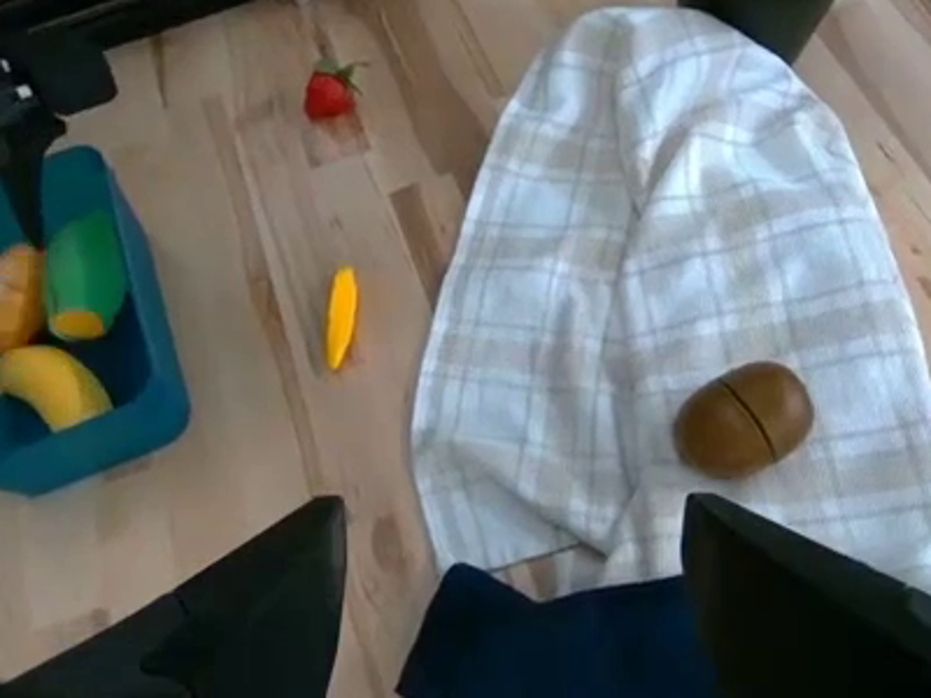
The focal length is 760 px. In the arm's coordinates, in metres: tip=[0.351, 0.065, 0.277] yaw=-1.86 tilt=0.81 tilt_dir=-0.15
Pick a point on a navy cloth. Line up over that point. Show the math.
Navy cloth: pixel (569, 678)
Where the gripper would land: (556, 673)
Offset right in the picture: about 0.005 m
Offset up in the picture: about -0.002 m
Picture right, in the arm's axes = (cos(yaw), sin(yaw)) = (cos(-1.86), sin(-1.86)) = (-0.285, -0.958)
Picture up, in the arm's axes = (-sin(yaw), cos(yaw)) = (0.958, -0.285)
Move = offset right * picture right + offset up * picture up = 0.005 * (-0.285, -0.958) + (-0.002) * (0.958, -0.285) = (-0.003, -0.004) m
Target = tip + move = (0.351, 0.065) + (-0.003, -0.004) = (0.348, 0.061) m
Distance to move = sqrt((-0.003)^2 + (-0.004)^2) = 0.005 m
Lined up already (within 0.02 m)? 0.005 < 0.02, so yes
